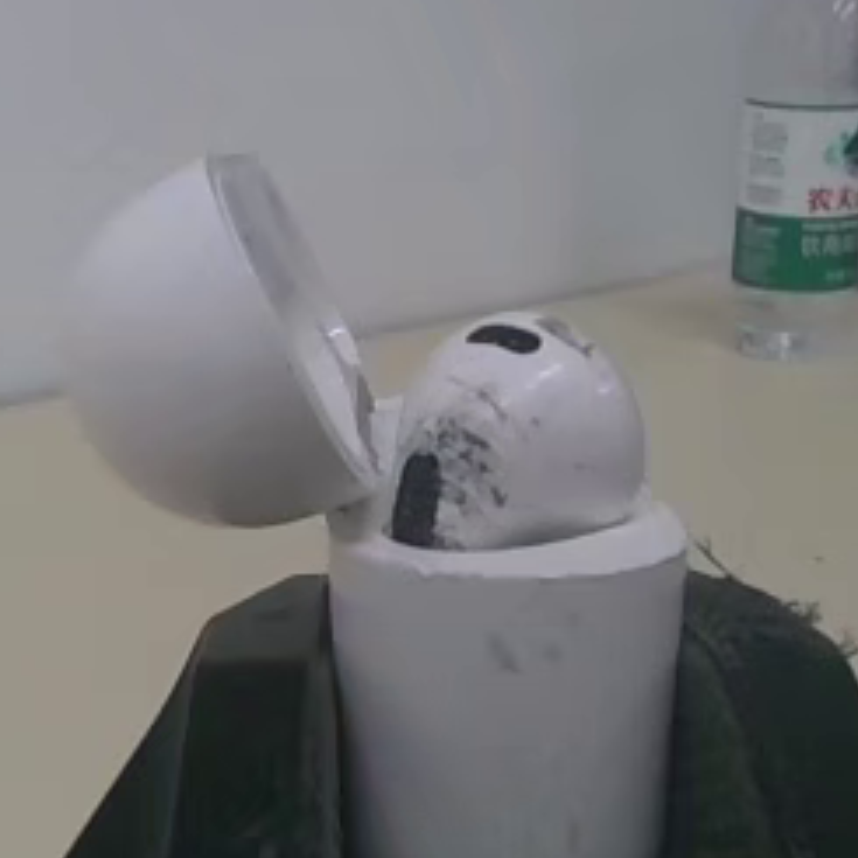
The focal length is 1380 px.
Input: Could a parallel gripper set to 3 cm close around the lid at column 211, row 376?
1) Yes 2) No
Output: 1
